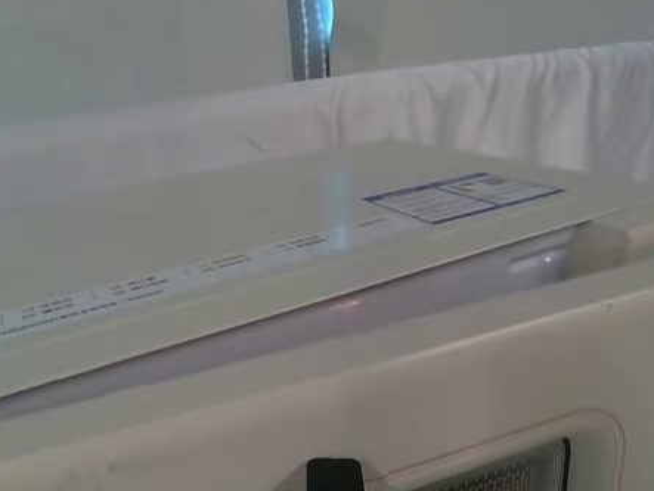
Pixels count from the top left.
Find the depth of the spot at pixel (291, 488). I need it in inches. about 6.8 in
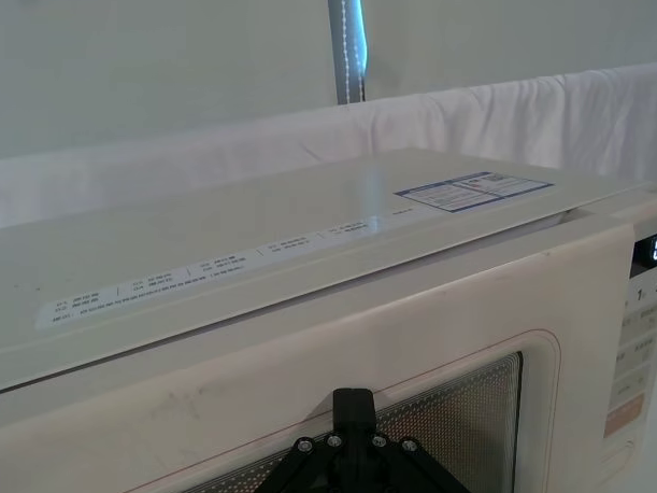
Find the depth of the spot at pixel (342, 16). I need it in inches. about 29.4 in
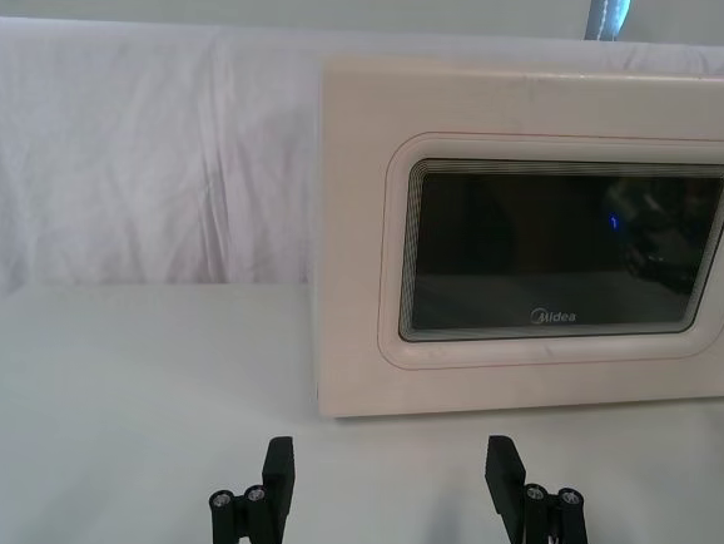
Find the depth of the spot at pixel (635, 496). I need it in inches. about 12.1 in
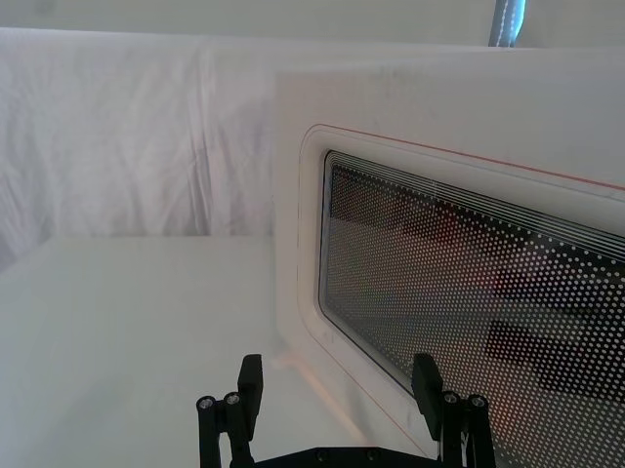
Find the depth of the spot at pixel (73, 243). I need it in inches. about 22.9 in
